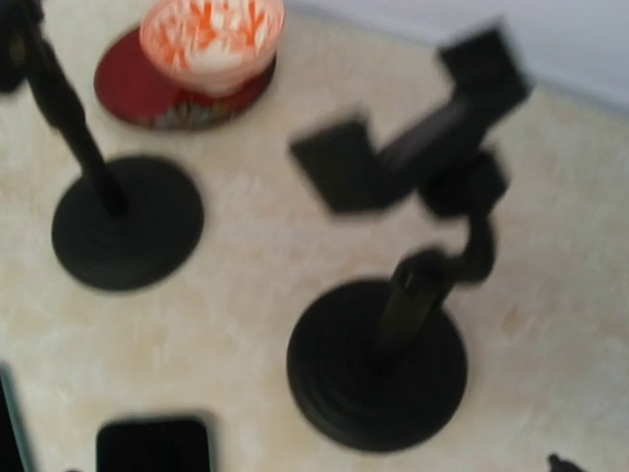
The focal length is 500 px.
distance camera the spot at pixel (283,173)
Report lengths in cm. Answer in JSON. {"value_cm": 38.0}
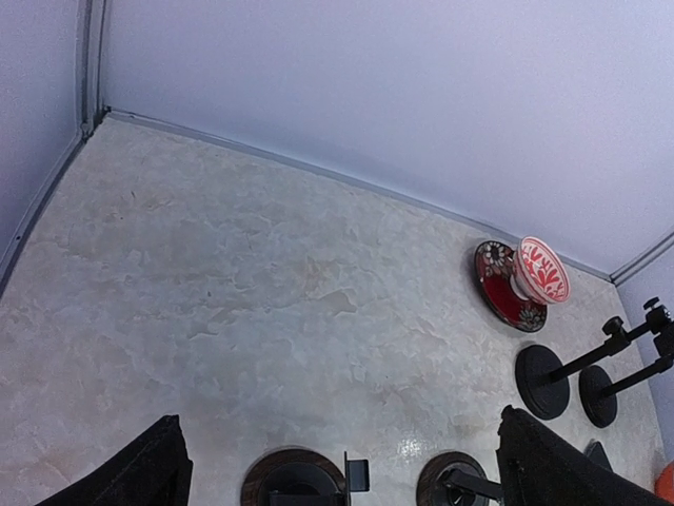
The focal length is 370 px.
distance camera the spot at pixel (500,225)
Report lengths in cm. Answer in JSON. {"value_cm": 64.6}
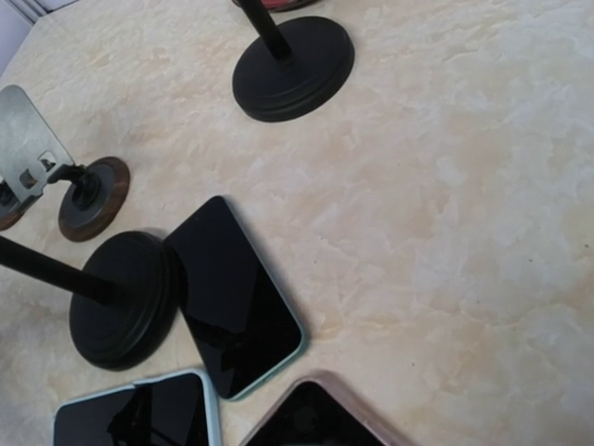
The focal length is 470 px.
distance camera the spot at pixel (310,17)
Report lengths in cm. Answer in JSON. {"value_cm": 40.8}
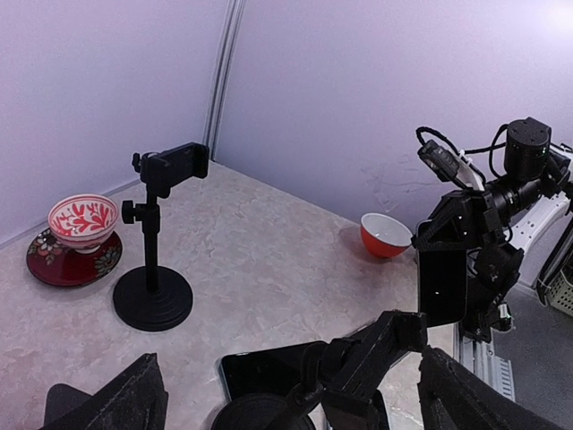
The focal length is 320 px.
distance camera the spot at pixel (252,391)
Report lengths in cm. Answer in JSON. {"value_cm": 31.5}
